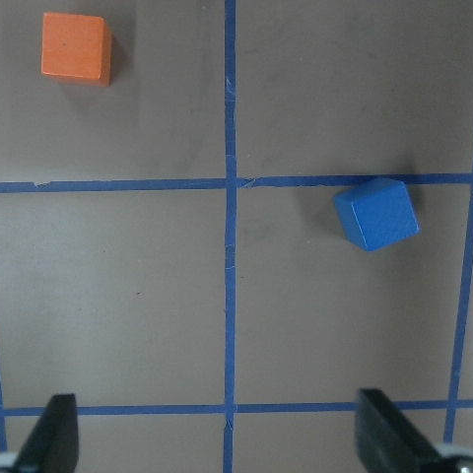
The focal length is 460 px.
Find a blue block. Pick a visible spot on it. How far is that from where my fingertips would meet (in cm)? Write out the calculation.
Where the fingertips would meet: pixel (214, 404), depth ~ 16.0 cm
Blue block: pixel (377, 217), depth ~ 39.5 cm
Forward = object depth - fingertip depth = 39.5 - 16.0 = 23.5 cm
Right of the fingertips ~ 15.8 cm
Down from the fingertips ~ -7.4 cm
Distance = sqrt(forward**2 + right**2 + down**2) = sqrt(23.5**2 + 15.8**2 + (-7.4)**2) = 29.3 cm
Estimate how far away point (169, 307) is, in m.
0.463
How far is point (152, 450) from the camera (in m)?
0.493
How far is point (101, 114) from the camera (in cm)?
42.8
